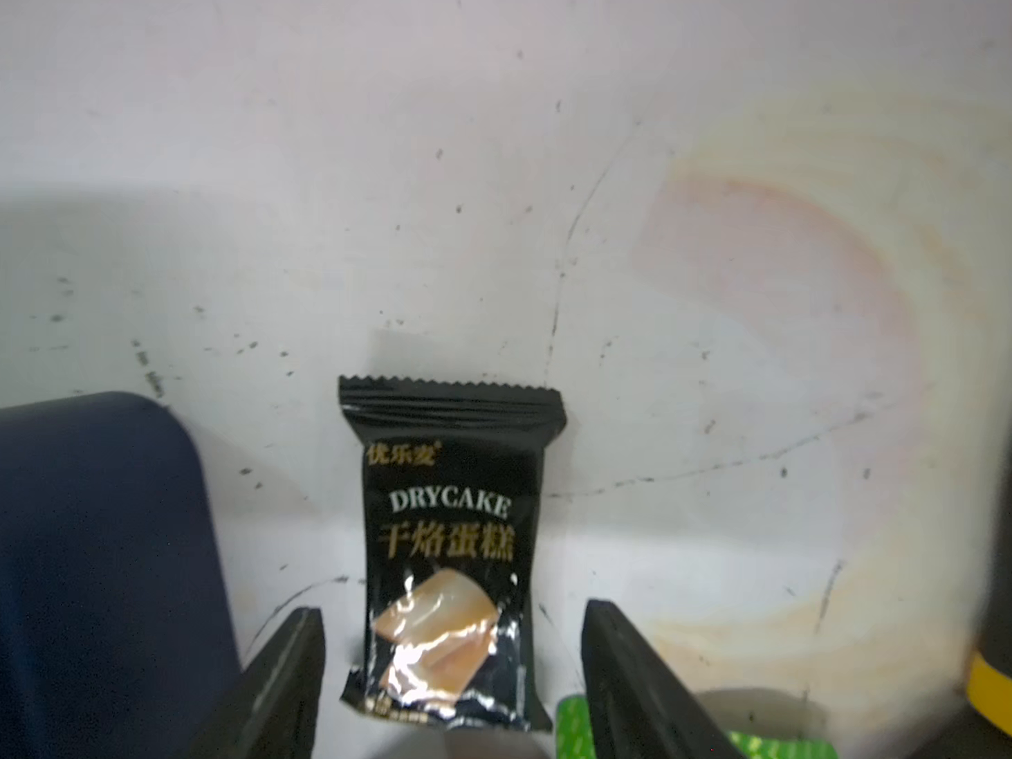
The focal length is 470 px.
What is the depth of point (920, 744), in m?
0.12
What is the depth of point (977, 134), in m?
0.11
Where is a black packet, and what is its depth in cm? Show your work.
Pixel: (457, 441)
Edges: (437, 726), (453, 383)
Size in the image = √((453 − 437)² + (726 − 383)²) = 343 px
Real size ≈ 7.8 cm
Distance from the camera = focal length × real size ÷ size in the image = 470 × 7.8 ÷ 343 = 10.7 cm
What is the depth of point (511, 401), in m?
0.11
